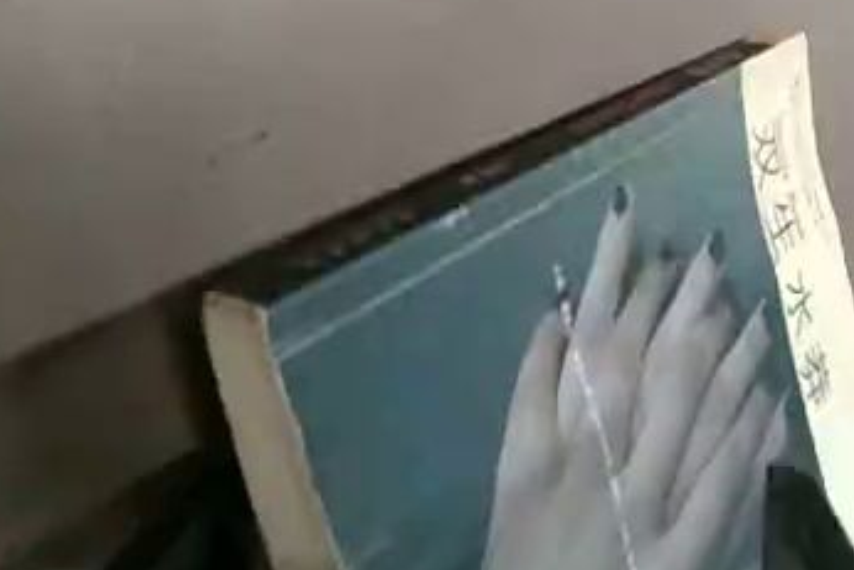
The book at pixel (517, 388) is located 17 millimeters from the end effector's fingertips.
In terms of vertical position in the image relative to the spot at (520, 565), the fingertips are further up.
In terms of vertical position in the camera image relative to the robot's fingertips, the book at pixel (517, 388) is further up.
